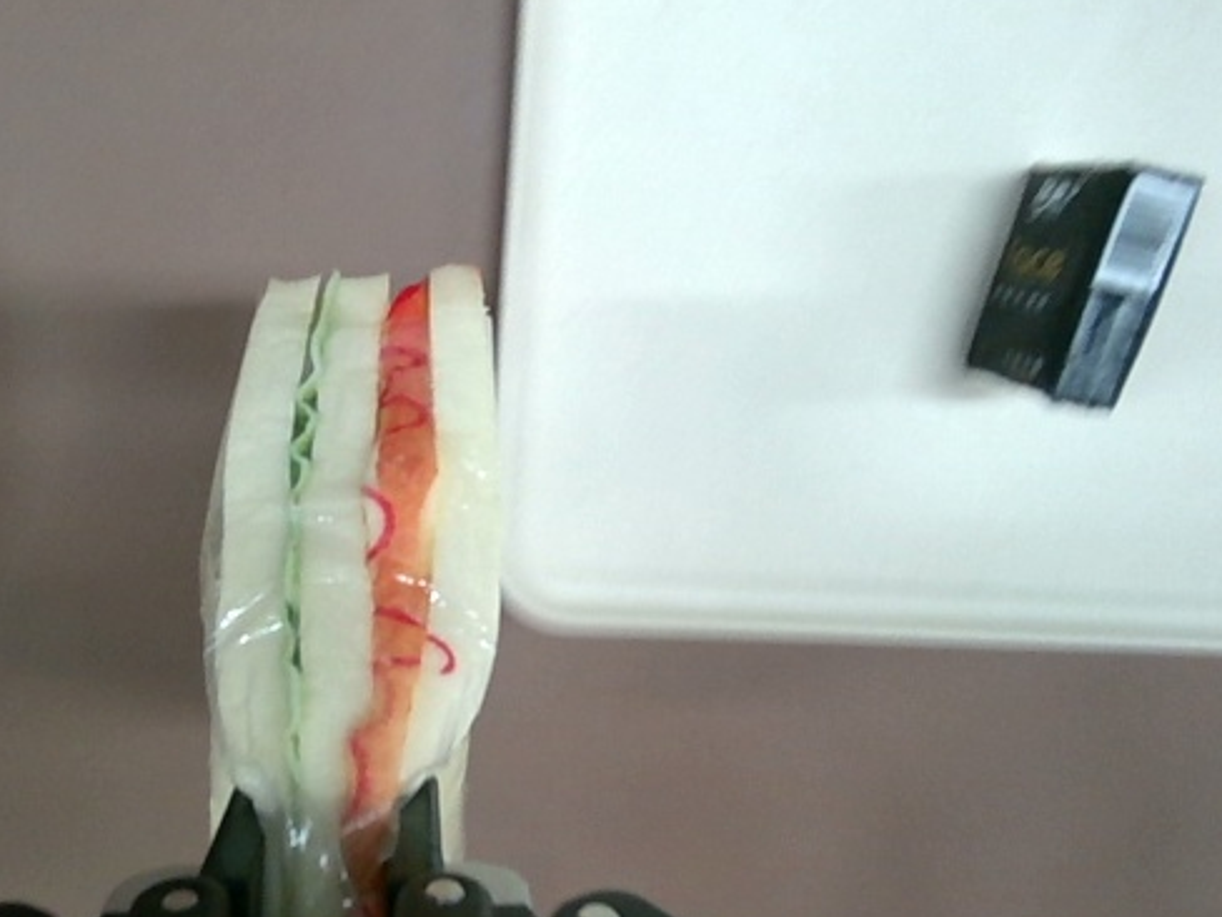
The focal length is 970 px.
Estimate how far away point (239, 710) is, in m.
0.150
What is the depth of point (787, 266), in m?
0.341
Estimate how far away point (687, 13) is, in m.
0.318
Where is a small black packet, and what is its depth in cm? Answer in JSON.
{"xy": [1098, 229], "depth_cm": 29.1}
